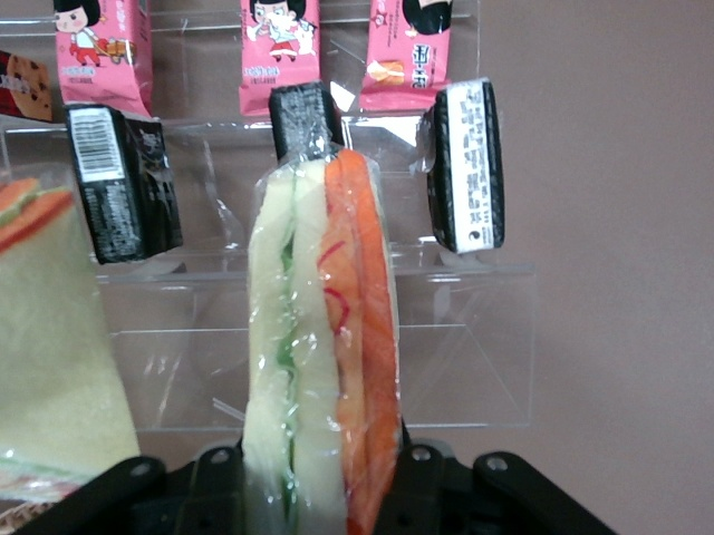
pixel (x=233, y=68) distance to camera (inches) = 12.7
pixel (x=164, y=163) distance to camera (inches) = 9.1
pixel (x=441, y=493) distance to camera (inches) = 3.6
pixel (x=522, y=503) distance to camera (inches) = 3.5
